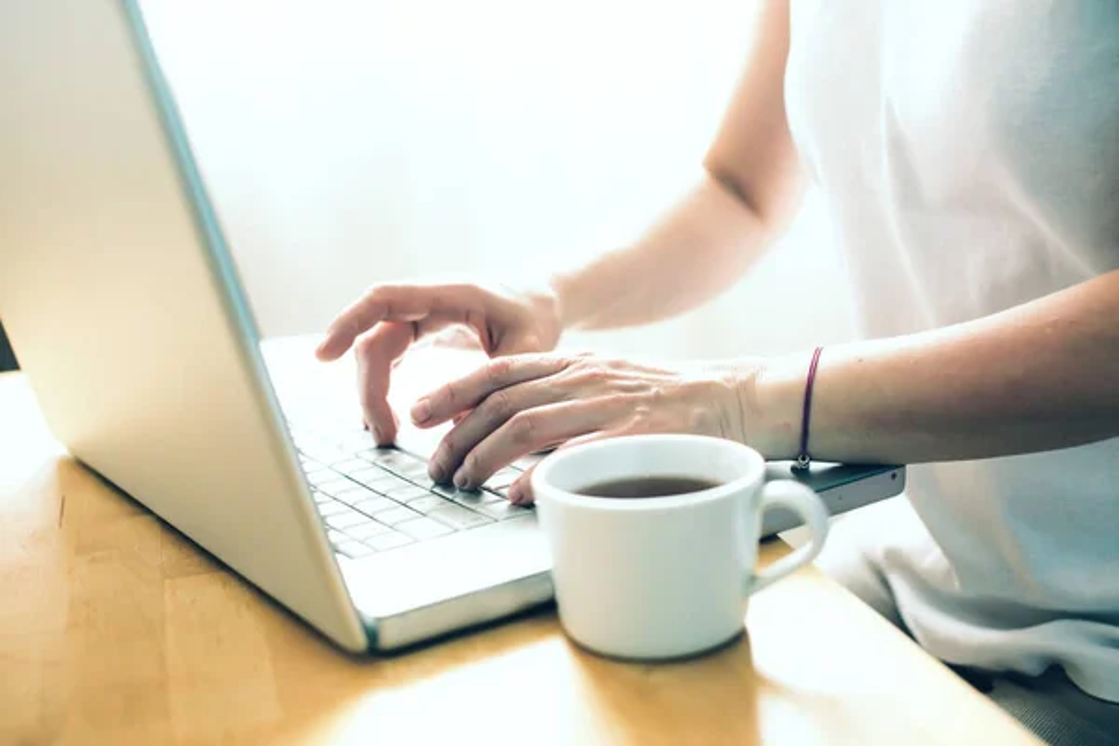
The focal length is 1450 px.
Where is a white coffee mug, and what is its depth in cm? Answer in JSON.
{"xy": [663, 543], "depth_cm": 53.5}
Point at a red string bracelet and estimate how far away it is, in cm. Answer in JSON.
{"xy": [806, 414], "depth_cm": 69.1}
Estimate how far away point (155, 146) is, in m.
0.488
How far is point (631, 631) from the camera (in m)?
0.543
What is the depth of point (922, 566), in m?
0.872
